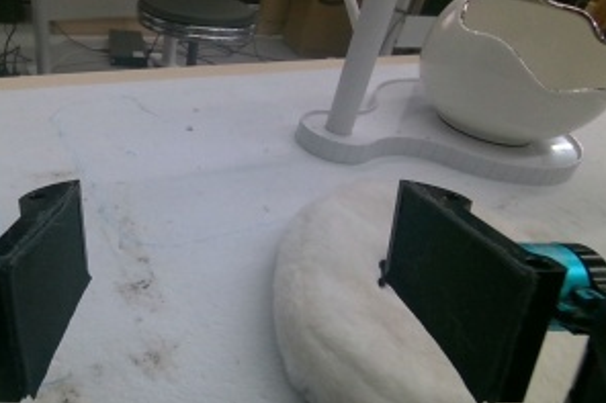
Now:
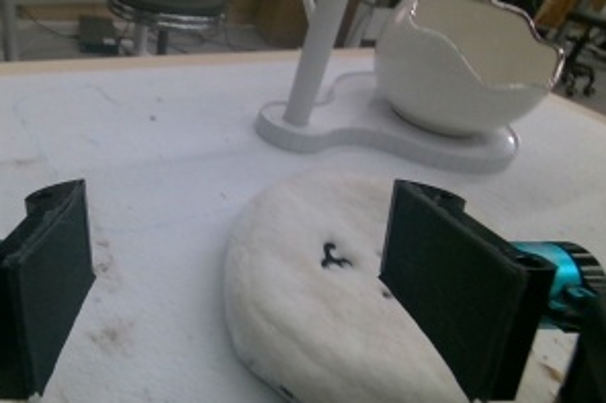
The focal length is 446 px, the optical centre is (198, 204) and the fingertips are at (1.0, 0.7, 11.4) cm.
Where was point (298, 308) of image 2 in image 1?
[357, 332]
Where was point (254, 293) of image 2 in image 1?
[309, 316]
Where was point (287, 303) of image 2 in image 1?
[345, 327]
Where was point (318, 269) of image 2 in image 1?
[375, 288]
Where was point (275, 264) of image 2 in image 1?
[329, 284]
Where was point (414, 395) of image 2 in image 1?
out of view
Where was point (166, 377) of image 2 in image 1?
out of view
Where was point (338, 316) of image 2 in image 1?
[402, 341]
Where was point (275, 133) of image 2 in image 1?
[317, 144]
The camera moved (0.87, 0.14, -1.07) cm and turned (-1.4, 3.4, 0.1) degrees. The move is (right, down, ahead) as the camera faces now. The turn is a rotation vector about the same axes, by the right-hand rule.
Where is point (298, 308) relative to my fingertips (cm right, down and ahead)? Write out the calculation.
In image 1: (357, 332)
Lens distortion: small
Corrected for the turn = (357, 332) rotated by (1.4, -3.4, -0.1) degrees = (327, 318)
Disparity in x = 327 - 298 = 29 px
Pixels from centre = 327 - 198 = 129 px
Depth = (focal length * move right - pixels from centre * move ahead) / disparity = (446 * 0.87 - 129 * (-1.07)) / 29 = (388.02 - (-138.03)) / 29 = 526.05 / 29 = 18.1 cm
Right of the camera = (x - centre x) * depth / focal length = (298 - 198) * 18.1 / 446 = 4.1 cm
Down from the camera = (y - centre y) * depth / focal length = (308 - 204) * 18.1 / 446 = 4.2 cm
Offset = (right, down, depth) - fingertips = (4.1, 4.2, 18.1) - (1.0, 0.7, 11.4) = (3.1, 3.5, 6.7) cm
Between the fingers? no
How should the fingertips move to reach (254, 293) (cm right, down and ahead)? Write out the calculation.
In image 1: (309, 316)
Lens distortion: small
Corrected for the turn = (309, 316) rotated by (1.4, -3.4, -0.1) degrees = (281, 303)
Disparity in x = 281 - 254 = 27 px
Pixels from centre = 281 - 198 = 83 px
Depth = (focal length * move right - pixels from centre * move ahead) / disparity = (446 * 0.87 - 83 * (-1.07)) / 27 = (388.02 - (-88.81)) / 27 = 476.83 / 27 = 17.7 cm
Right of the camera = (x - centre x) * depth / focal length = (254 - 198) * 17.7 / 446 = 2.2 cm
Down from the camera = (y - centre y) * depth / focal length = (293 - 204) * 17.7 / 446 = 3.5 cm
Offset = (right, down, depth) - fingertips = (2.2, 3.5, 17.7) - (1.0, 0.7, 11.4) = (1.2, 2.8, 6.3) cm
Between the fingers? no
